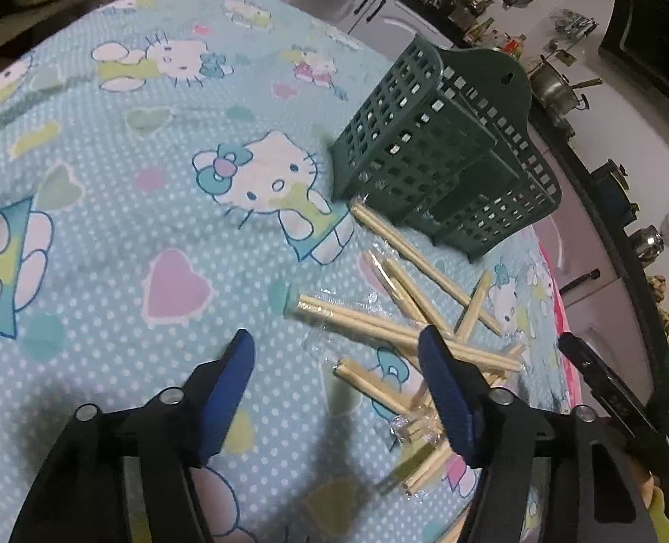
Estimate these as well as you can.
From this vantage point, how far off is the spot at (428, 220)?
=> 25.0 cm.
distance camera the spot at (290, 173)
=> 20.3 cm.
Using depth, how far is the spot at (335, 282) from the spot at (508, 203)?
=> 16.5 cm.
Tell me: the spot at (335, 282) or the spot at (157, 220), which is nearer the camera?
=> The spot at (157, 220).
For this image, determine the depth of the spot at (508, 203).
=> 22.7 cm.
Which of the spot at (187, 60) and the spot at (489, 407) is the camera farther from?
=> The spot at (187, 60).
Measure the straight-line distance from the spot at (187, 60) to the spot at (290, 173).
=> 15.0 cm.
